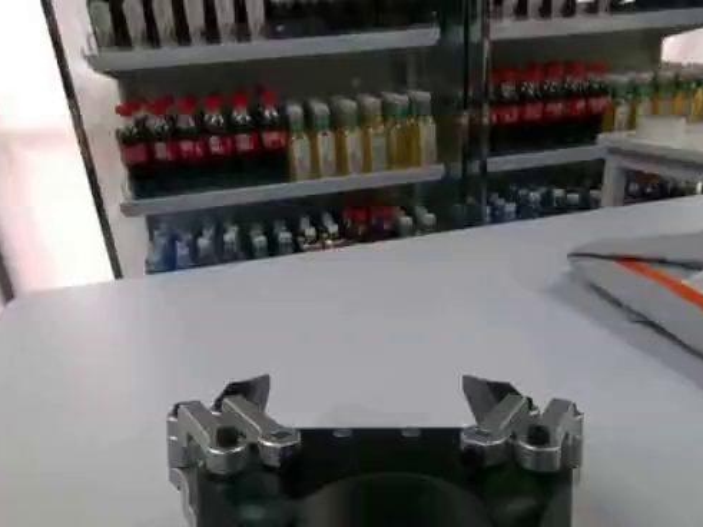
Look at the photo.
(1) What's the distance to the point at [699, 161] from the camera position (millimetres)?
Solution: 1000 millimetres
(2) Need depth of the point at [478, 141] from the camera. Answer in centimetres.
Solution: 123.5 centimetres
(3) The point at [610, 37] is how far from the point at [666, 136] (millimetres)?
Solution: 773 millimetres
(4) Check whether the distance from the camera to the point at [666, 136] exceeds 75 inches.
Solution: no
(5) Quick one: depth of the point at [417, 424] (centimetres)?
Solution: 27.6 centimetres
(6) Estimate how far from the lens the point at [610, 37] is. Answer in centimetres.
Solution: 171.4 centimetres
